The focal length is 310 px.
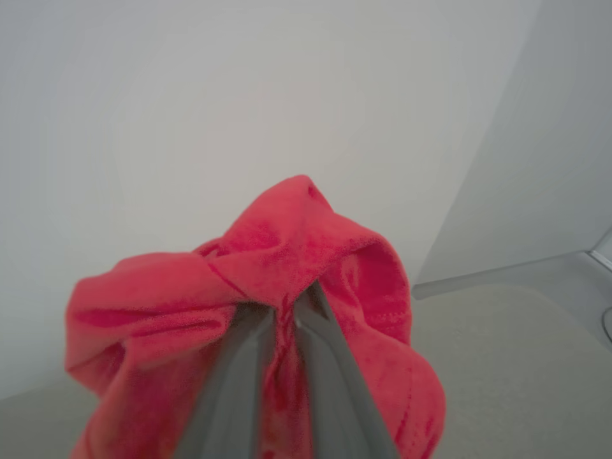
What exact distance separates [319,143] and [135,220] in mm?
309

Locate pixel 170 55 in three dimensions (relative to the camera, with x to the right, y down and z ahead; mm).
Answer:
(-159, -204, 361)

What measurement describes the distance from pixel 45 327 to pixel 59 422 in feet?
0.65

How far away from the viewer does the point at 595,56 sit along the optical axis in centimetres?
62.9

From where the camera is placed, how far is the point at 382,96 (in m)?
0.50

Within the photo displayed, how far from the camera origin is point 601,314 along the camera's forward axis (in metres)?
1.11

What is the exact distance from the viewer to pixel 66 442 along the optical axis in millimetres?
353

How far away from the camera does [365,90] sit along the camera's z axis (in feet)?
1.57

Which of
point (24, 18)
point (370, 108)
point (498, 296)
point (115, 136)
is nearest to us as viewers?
point (24, 18)

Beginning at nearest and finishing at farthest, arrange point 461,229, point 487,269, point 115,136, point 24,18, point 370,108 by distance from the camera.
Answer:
1. point 24,18
2. point 115,136
3. point 370,108
4. point 461,229
5. point 487,269

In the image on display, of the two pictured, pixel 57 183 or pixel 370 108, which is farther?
pixel 370 108

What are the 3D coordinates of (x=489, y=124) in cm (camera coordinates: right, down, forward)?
(35.4, -20.3, 62.5)

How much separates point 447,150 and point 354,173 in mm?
197

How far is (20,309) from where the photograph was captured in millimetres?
469

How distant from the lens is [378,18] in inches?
16.75

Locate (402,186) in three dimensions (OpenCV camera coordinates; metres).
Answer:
(0.189, -0.084, 0.630)

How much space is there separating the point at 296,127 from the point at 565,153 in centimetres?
72.9

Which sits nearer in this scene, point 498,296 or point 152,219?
point 152,219

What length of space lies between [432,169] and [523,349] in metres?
0.36

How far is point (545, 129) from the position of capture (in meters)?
0.71

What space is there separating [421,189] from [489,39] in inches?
10.56

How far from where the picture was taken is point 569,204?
0.96 metres
